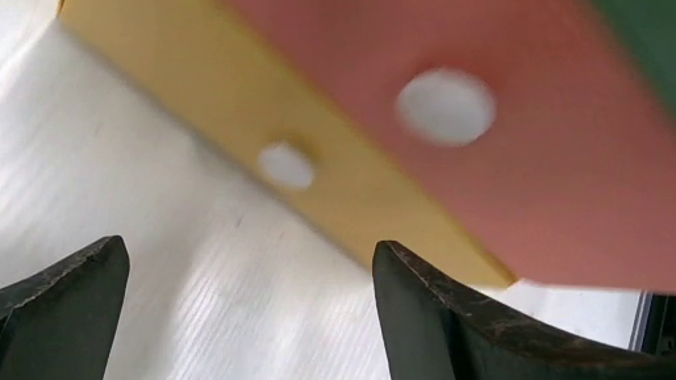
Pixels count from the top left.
Question: What's the distance from my viewpoint to the yellow drawer @ (134, 4)?
1: 149 millimetres 2: 269 millimetres
Answer: 1

Question: Looking at the white knob @ (447, 105), how wide is it?
Answer: 20 millimetres

Question: Say the depth of the white knob @ (447, 105).
1: 66 millimetres 2: 38 millimetres 3: 116 millimetres 4: 202 millimetres
Answer: 3

